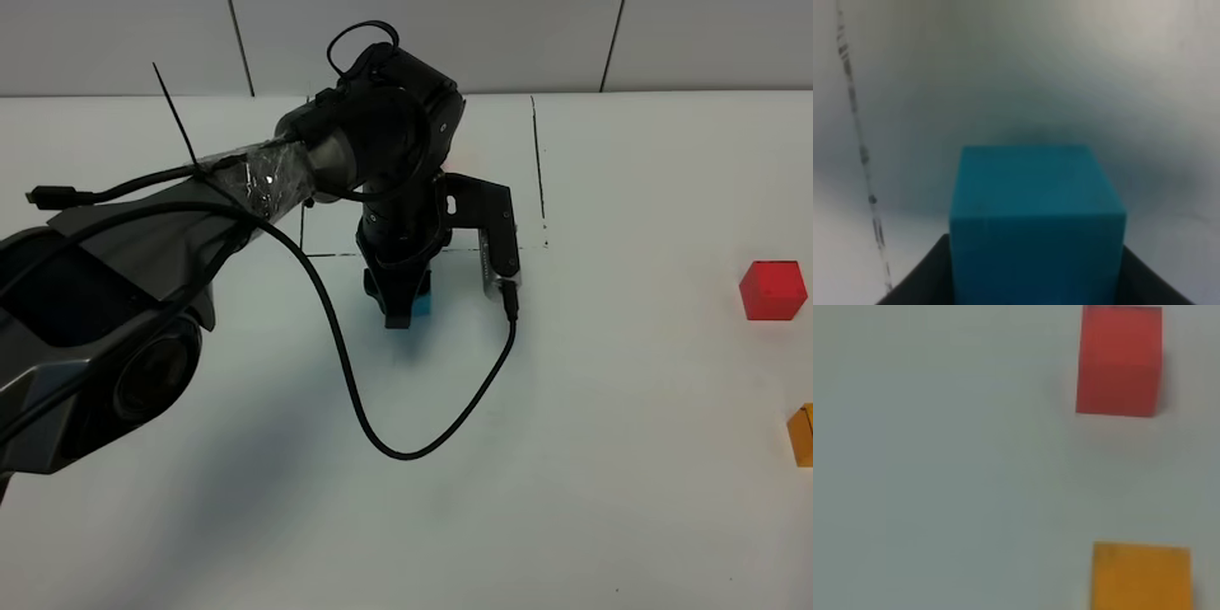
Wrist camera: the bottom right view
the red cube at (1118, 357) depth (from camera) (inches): 17.3
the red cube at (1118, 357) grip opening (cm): 4.0
